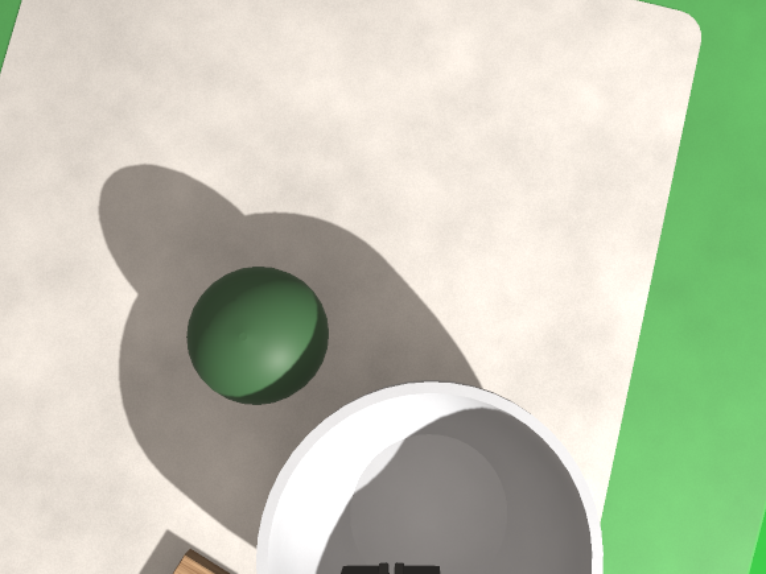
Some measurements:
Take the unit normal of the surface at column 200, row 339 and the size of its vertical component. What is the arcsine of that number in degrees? 48
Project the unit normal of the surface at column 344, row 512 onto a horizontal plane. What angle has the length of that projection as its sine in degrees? 43
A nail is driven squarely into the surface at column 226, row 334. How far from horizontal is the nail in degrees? 77
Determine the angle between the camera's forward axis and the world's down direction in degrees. 4
